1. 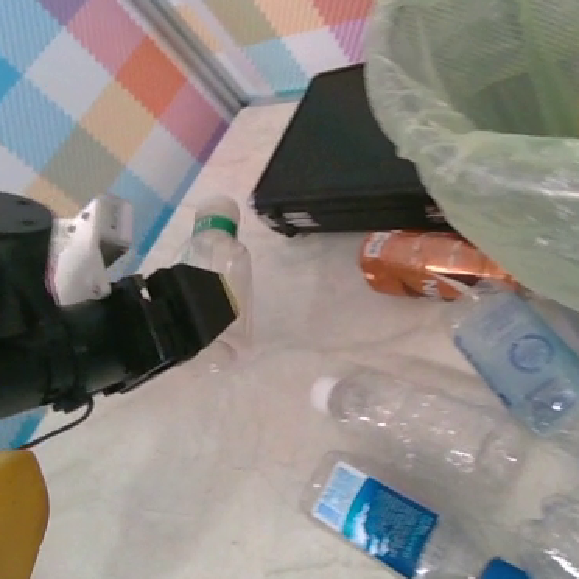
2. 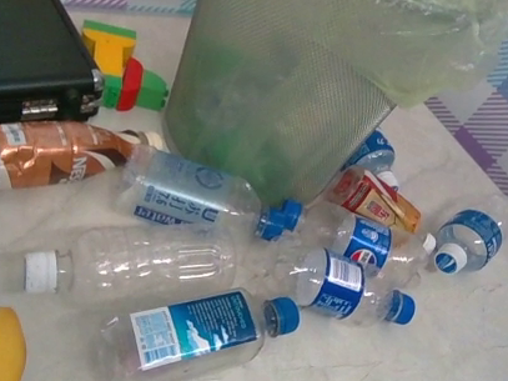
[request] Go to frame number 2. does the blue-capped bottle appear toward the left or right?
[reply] Left
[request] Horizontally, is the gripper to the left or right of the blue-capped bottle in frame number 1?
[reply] Left
